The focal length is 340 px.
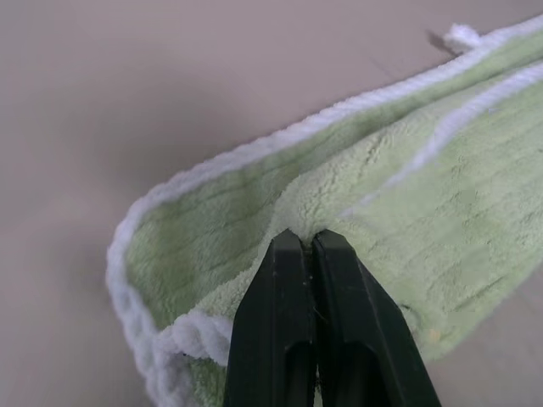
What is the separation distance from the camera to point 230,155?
0.150m

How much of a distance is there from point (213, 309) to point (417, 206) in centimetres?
8.9

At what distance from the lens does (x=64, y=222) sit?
0.432 feet

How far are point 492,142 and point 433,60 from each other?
3.53 inches

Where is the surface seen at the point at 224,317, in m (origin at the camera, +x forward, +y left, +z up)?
(0.080, 0.011, -0.027)

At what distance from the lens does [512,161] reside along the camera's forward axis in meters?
0.155

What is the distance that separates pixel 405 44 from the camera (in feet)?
0.715

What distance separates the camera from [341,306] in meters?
0.064

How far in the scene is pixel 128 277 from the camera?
120 millimetres

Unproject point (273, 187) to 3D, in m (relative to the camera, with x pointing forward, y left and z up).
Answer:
(0.144, -0.001, 0.007)

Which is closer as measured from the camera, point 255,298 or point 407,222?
point 255,298

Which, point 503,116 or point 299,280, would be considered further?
point 503,116

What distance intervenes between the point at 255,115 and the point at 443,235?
104mm

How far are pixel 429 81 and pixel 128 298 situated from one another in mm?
179

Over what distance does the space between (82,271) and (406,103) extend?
0.540 ft

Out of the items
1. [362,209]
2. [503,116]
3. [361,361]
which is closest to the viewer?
[361,361]

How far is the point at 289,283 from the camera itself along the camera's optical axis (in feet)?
0.223

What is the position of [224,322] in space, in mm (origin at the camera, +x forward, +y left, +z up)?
(79, 11, -28)

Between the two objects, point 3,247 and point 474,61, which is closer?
point 3,247

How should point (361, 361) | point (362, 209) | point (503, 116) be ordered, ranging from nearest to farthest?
point (361, 361) < point (362, 209) < point (503, 116)

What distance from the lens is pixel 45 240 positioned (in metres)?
0.128

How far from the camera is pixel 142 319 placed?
114 mm

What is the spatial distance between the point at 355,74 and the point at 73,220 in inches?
6.62
